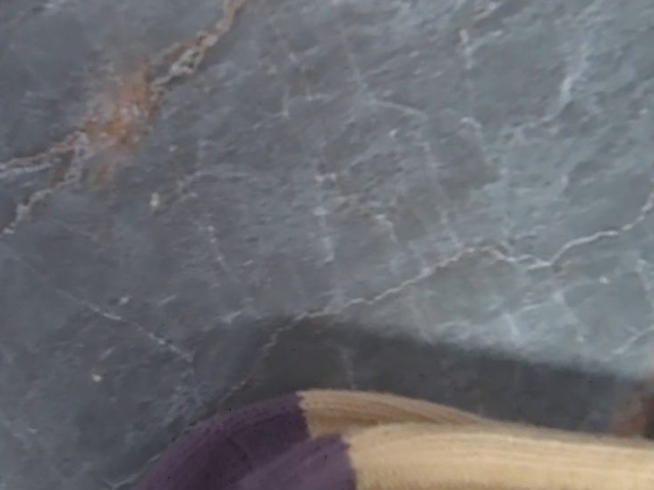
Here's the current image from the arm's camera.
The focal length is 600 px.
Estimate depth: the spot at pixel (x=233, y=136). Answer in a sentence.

Its depth is about 11.2 cm.

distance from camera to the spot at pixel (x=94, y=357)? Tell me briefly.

Depth: 11.1 cm.

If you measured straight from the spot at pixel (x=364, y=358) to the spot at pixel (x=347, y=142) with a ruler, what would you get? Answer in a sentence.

It's about 3.8 cm.

